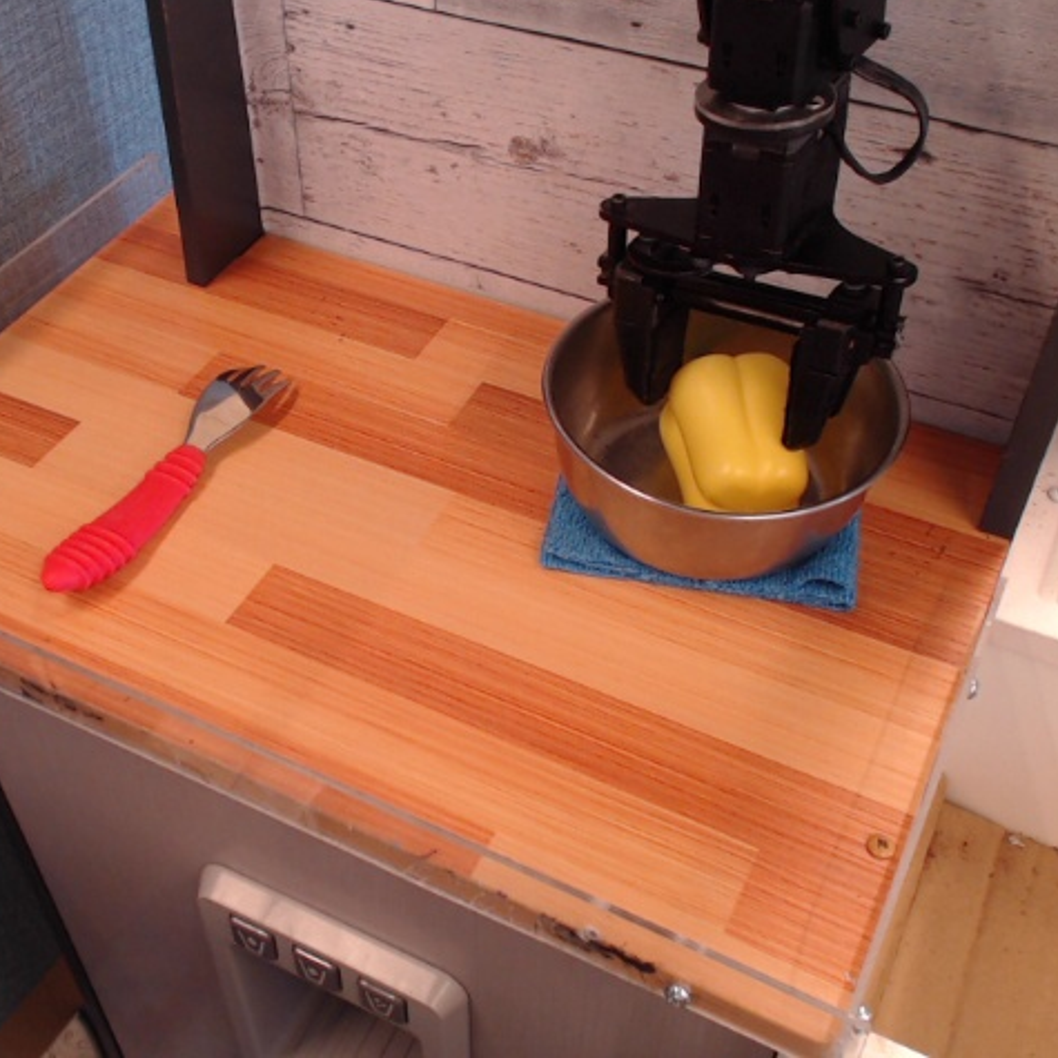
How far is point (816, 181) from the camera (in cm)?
41.2
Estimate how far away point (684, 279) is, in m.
0.436
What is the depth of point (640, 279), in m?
0.435
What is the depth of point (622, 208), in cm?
43.6
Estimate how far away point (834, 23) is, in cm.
36.1
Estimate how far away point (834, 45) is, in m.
0.367
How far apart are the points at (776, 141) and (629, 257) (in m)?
0.073
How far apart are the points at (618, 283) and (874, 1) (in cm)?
11.3
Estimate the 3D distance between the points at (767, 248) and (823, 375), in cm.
4.3
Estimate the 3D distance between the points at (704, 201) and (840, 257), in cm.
4.4
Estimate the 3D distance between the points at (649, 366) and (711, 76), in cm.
10.2
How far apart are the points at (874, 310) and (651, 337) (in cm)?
7.1
